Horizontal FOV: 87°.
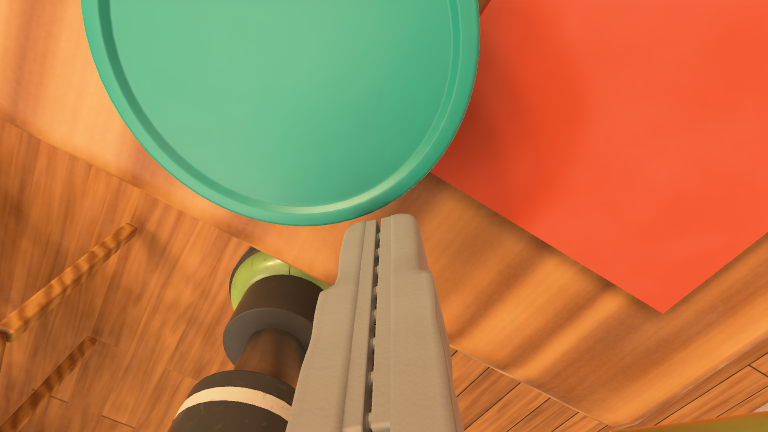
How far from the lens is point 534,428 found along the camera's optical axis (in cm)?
146.2

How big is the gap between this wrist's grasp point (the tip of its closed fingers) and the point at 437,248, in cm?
5.3

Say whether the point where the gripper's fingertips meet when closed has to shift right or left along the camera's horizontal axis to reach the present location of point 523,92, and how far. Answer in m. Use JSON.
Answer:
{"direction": "right", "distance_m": 0.049}

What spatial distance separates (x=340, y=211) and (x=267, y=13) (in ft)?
0.19

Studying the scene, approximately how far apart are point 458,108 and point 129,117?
9.4cm

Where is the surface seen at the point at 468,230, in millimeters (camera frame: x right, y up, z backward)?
(39, -7, -186)

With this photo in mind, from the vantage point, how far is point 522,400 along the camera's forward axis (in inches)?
54.93

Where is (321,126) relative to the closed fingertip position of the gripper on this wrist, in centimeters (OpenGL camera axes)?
(-1.9, 2.7, 2.9)

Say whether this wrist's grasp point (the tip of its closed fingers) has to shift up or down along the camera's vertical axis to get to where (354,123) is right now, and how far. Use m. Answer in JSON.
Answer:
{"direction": "up", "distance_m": 0.028}

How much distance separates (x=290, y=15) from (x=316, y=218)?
0.06 m

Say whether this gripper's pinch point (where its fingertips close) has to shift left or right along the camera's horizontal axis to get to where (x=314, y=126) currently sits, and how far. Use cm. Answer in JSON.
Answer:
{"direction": "left", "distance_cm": 2.1}

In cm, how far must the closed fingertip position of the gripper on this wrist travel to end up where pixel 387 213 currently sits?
3.8

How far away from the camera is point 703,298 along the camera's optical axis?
19.7 cm

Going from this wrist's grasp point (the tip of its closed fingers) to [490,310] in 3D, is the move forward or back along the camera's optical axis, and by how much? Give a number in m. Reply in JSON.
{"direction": "forward", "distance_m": 0.062}

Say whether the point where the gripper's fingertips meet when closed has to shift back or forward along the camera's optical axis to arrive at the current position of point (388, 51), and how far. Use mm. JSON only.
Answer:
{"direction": "back", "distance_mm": 40}

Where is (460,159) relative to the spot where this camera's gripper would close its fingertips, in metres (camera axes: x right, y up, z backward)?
(0.029, 0.024, -0.014)

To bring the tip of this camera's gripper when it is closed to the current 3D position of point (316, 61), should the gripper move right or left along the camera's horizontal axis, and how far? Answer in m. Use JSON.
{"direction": "left", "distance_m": 0.019}

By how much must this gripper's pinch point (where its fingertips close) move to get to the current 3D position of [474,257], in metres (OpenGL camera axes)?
(0.042, -0.019, -0.047)

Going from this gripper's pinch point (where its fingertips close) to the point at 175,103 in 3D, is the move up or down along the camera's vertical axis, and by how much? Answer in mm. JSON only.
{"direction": "up", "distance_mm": 33}

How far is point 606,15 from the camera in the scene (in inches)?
5.27
